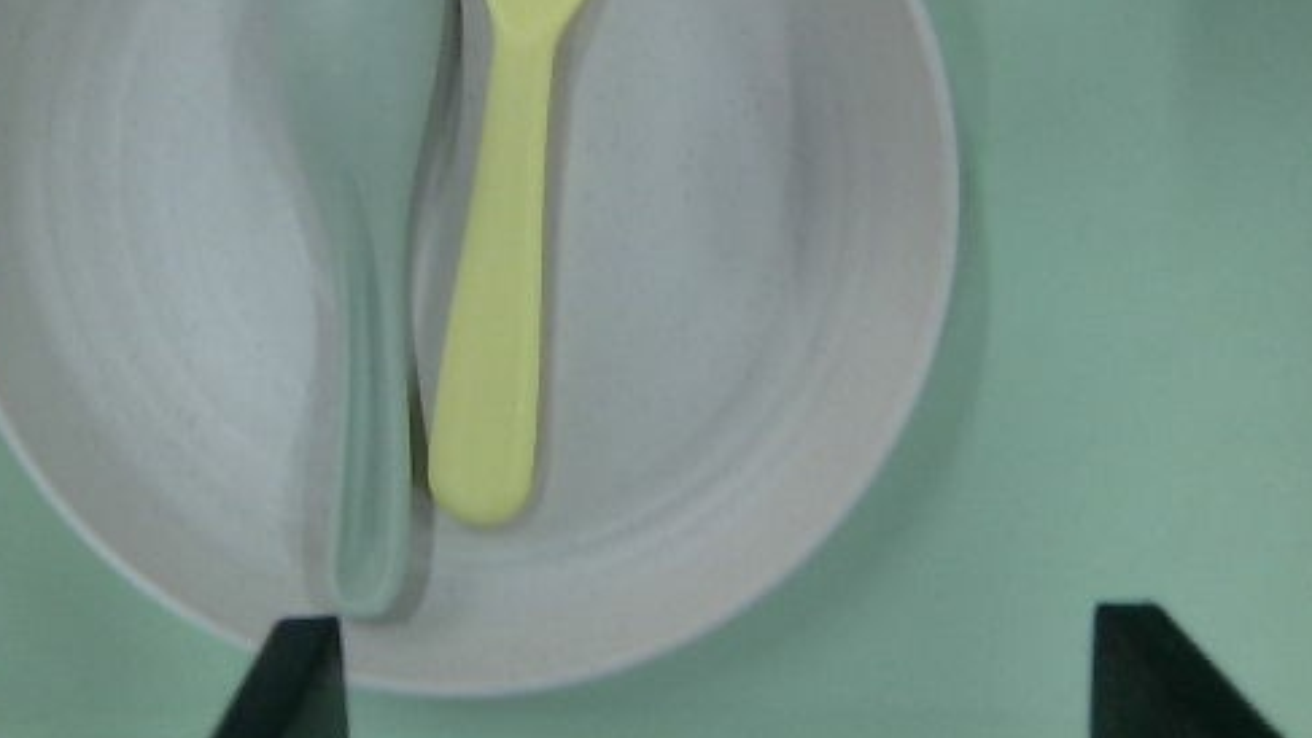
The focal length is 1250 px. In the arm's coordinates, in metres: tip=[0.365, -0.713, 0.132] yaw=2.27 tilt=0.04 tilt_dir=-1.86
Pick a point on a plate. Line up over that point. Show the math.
Plate: pixel (747, 216)
Spot straight below the gripper: (689, 421)
Error right in the image ~ 0.012 m
Error up in the image ~ 0.044 m
Image right, in the arm's axes = (cos(yaw), sin(yaw)) = (cos(2.27), sin(2.27)) = (-0.644, 0.765)
Image up, in the arm's axes = (-sin(yaw), cos(yaw)) = (-0.765, -0.644)
Move = error right * image right + error up * image up = 0.012 * (-0.644, 0.765) + 0.044 * (-0.765, -0.644) = (-0.041, -0.019) m
New position = tip + move = (0.365, -0.713) + (-0.041, -0.019) = (0.324, -0.732) m
Length of the move = sqrt((-0.041)**2 + (-0.019)**2) = 0.045 m
Lined up already (within 0.02 m)? 0.045 >= 0.02, so no
